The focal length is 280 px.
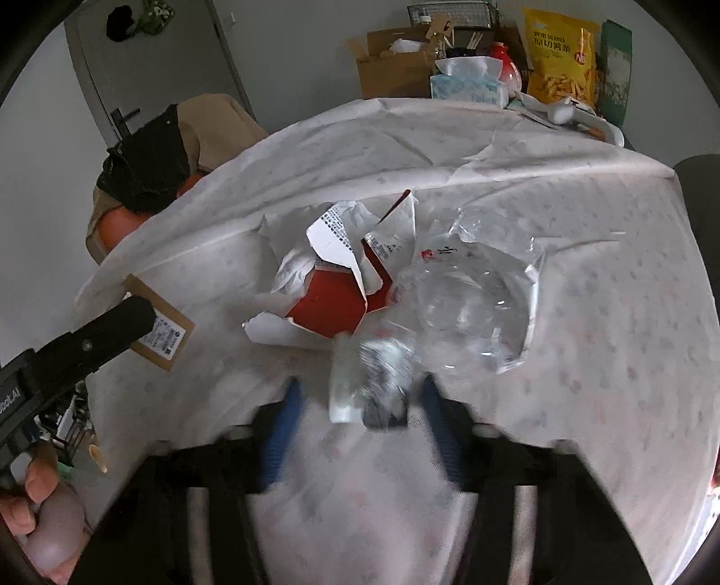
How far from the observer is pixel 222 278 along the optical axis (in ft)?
0.67

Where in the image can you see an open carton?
(390, 62)

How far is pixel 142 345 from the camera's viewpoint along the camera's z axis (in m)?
0.10

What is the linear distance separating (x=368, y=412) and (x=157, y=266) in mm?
284

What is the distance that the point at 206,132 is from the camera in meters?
0.46

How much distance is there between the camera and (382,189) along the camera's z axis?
0.22 meters

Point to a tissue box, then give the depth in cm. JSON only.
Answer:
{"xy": [468, 86], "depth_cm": 34.6}

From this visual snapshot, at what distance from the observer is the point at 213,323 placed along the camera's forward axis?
0.582 ft

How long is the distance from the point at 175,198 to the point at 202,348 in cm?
57.1

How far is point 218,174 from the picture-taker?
0.35 m

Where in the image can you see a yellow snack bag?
[563, 57]

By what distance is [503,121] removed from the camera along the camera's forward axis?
0.31m

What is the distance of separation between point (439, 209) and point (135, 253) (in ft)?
1.19

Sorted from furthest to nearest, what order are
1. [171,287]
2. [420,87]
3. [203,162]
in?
1. [203,162]
2. [420,87]
3. [171,287]

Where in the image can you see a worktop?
(607,315)

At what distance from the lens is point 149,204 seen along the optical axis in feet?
1.55

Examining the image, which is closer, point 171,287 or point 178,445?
point 178,445

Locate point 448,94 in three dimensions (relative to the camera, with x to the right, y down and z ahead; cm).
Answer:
(16.1, -39.2, 37.4)

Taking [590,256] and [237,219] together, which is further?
[237,219]

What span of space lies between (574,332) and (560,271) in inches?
1.86

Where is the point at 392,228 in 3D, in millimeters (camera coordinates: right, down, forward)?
(18, -45, 151)
